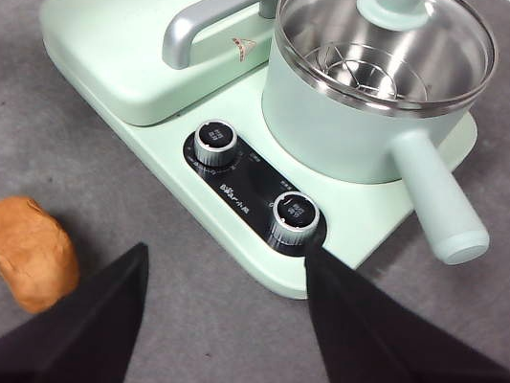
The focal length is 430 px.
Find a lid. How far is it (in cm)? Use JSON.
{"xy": [387, 17], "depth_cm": 28.7}
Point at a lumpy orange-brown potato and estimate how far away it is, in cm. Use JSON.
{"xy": [30, 249], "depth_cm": 29.8}
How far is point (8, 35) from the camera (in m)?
0.500
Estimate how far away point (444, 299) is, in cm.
34.5
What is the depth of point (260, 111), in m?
0.379
